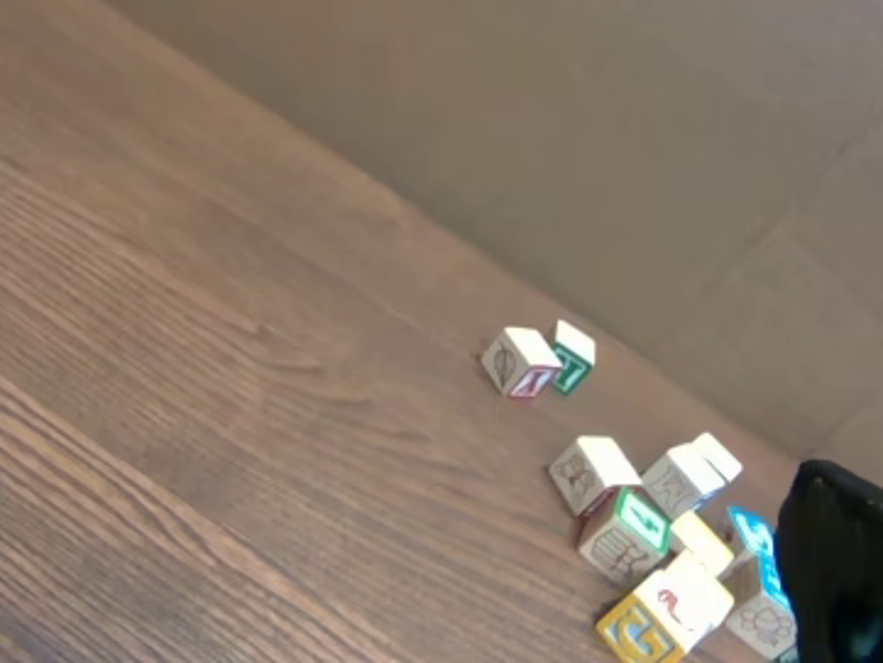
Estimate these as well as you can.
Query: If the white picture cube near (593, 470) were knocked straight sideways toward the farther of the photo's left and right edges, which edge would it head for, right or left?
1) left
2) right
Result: 1
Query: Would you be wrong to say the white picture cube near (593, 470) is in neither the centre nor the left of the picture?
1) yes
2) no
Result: 2
